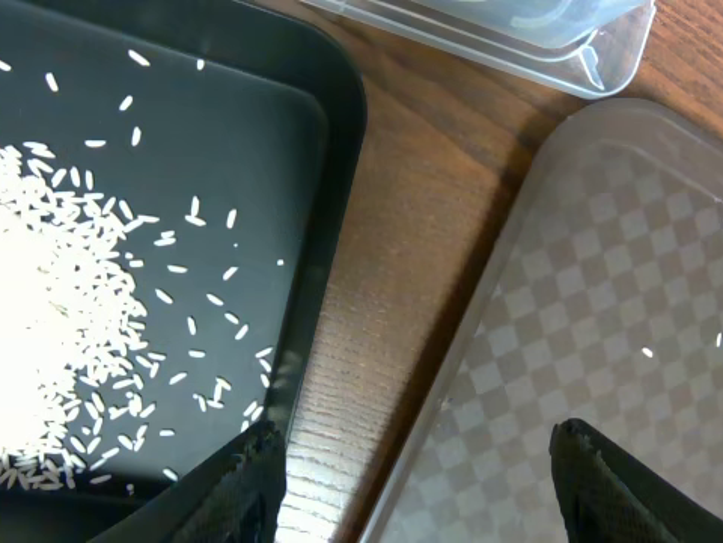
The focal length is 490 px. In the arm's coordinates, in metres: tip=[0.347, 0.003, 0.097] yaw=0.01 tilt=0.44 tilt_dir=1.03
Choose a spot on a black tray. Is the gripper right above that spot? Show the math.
Black tray: pixel (252, 122)
Spot straight below the gripper: (350, 331)
Gap right in the picture ≈ -0.036 m
Gap up in the picture ≈ 0.080 m
Picture right, in the arm's axes = (cos(yaw), sin(yaw)) = (cos(0.01), sin(0.01)) = (1.000, 0.010)
Picture up, in the arm's axes = (-sin(yaw), cos(yaw)) = (-0.010, 1.000)
Move = gap right × picture right + gap up × picture up = -0.036 × (1.000, 0.010) + 0.080 × (-0.010, 1.000) = (-0.037, 0.080) m
Target = tip + move = (0.347, 0.003) + (-0.037, 0.080) = (0.310, 0.083) m
Length of the move = √((-0.037)² + 0.080²) = 0.088 m
Lined up (within 0.02 m)? 0.088 ≥ 0.02, so no
